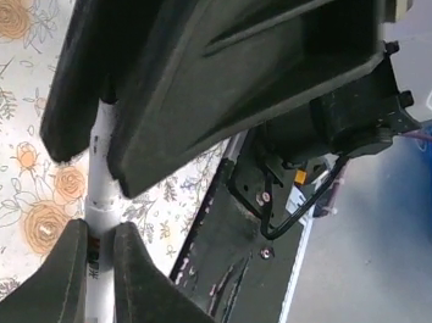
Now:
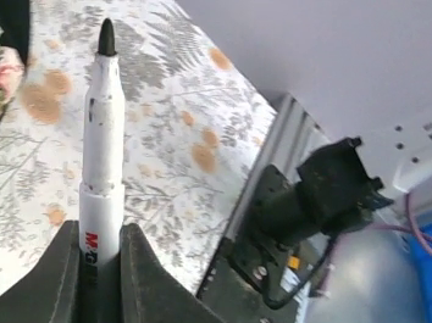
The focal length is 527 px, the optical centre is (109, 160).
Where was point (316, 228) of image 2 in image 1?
[327, 148]
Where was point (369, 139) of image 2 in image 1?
[407, 45]
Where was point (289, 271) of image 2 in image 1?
[295, 189]
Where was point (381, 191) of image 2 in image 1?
[409, 110]
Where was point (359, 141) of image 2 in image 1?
[395, 47]
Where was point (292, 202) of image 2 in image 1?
[304, 117]
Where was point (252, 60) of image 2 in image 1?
out of view
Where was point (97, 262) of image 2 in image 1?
moved
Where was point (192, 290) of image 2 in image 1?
[186, 226]
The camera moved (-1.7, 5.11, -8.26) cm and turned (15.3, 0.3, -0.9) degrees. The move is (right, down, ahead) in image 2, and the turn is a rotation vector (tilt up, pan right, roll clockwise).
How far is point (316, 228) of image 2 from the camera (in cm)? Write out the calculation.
Match in image 1: (327, 148)
Lens distortion: small
With the camera's turn undone = (327, 148) rotated by (-15.3, -0.3, 0.9) degrees = (330, 295)
Parallax in y = 295 - 228 = 67 px
Pixels from centre = 295 - 160 = 135 px
Depth = (focal length * move down - pixels from centre * move ahead) / parallax = (527 * 5.11 - 135 * (-8.26)) / 67 = (2692.97 - (-1115.1)) / 67 = 3808.07 / 67 = 56.8 cm
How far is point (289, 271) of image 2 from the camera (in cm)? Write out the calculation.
Match in image 1: (295, 189)
Lens distortion: small
With the camera's turn undone = (295, 189) rotated by (-15.3, -0.3, 0.9) degrees = (300, 339)
Parallax in y = 339 - 271 = 68 px
Pixels from centre = 339 - 160 = 179 px
Depth = (focal length * move down - pixels from centre * move ahead) / parallax = (527 * 5.11 - 179 * (-8.26)) / 68 = (2692.97 - (-1478.54)) / 68 = 4171.51 / 68 = 61.3 cm
